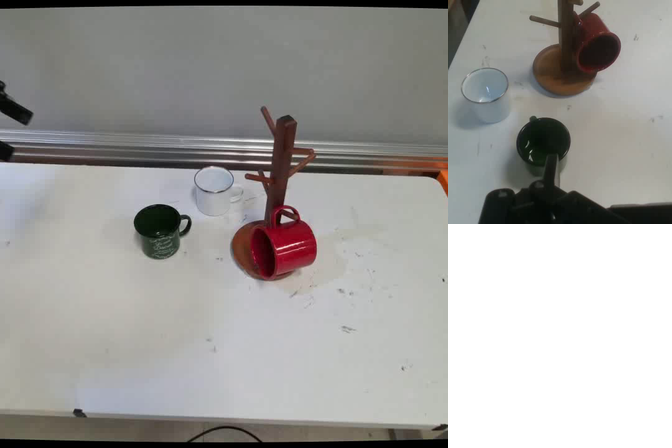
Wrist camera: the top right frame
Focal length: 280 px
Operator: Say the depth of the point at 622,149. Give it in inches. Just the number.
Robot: 21.7
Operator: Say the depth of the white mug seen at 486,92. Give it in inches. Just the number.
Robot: 22.8
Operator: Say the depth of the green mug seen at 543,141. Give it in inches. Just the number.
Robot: 20.4
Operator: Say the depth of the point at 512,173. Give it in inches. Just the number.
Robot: 20.6
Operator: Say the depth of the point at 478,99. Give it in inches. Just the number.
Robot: 22.4
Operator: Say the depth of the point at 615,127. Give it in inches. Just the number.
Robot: 22.7
